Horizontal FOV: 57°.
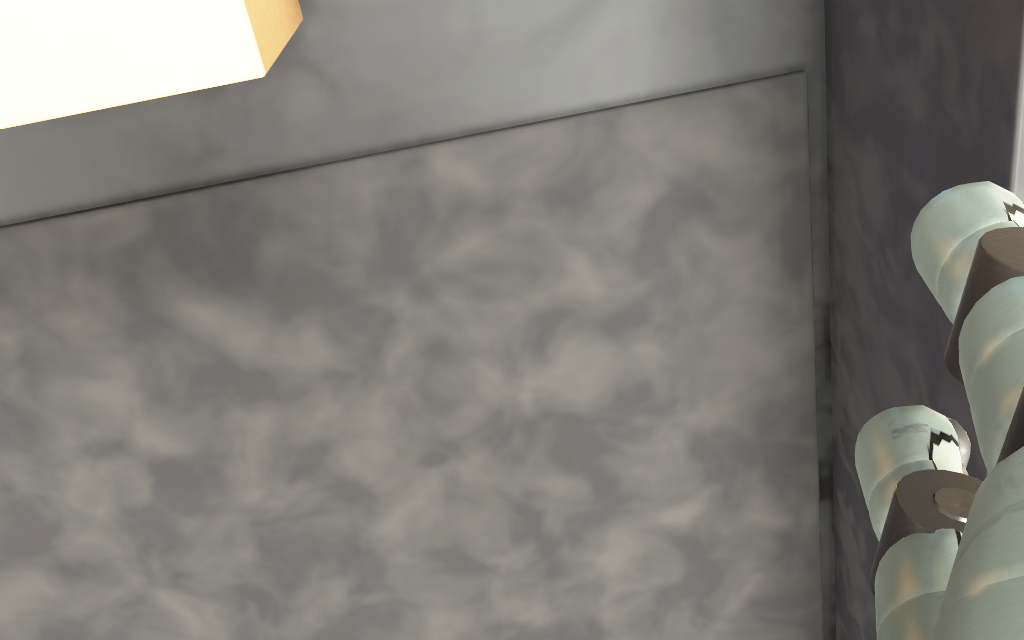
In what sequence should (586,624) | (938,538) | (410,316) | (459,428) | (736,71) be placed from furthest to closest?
(586,624)
(459,428)
(410,316)
(736,71)
(938,538)

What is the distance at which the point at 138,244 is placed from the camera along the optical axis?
49.5 centimetres

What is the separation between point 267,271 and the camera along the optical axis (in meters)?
0.507

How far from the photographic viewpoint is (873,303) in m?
0.473

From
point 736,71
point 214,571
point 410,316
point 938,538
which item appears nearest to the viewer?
point 938,538

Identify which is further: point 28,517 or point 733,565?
point 733,565

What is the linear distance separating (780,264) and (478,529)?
0.249 m

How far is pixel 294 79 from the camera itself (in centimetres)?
46.6

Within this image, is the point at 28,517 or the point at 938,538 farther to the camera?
the point at 28,517

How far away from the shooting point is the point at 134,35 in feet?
1.136

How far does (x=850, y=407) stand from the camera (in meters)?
0.542

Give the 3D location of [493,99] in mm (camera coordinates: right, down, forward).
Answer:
(-9, -111, 477)

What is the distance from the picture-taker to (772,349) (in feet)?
1.807

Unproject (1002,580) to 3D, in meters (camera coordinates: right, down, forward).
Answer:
(0.033, 0.017, 0.063)

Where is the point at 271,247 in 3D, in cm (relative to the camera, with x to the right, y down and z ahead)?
(-12.8, -3.8, 50.1)

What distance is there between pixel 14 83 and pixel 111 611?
39.0 centimetres

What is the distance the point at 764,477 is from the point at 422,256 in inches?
10.30

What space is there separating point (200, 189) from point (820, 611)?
0.491 metres

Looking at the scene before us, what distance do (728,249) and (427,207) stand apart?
0.545 feet

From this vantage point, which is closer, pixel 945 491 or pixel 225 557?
pixel 945 491

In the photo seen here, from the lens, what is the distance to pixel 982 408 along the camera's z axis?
92mm

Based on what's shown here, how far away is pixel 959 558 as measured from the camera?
0.231 ft

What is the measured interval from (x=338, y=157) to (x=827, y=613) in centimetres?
46.2
